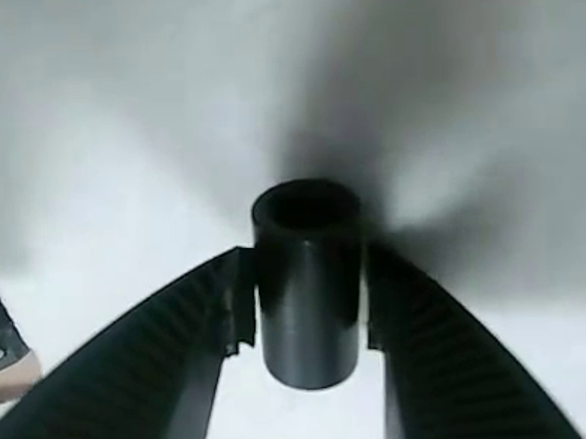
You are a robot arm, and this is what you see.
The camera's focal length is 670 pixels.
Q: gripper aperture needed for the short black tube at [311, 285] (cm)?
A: 2.0cm
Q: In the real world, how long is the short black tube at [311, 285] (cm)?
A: 4.2cm
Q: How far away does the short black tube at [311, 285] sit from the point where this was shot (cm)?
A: 12.1cm
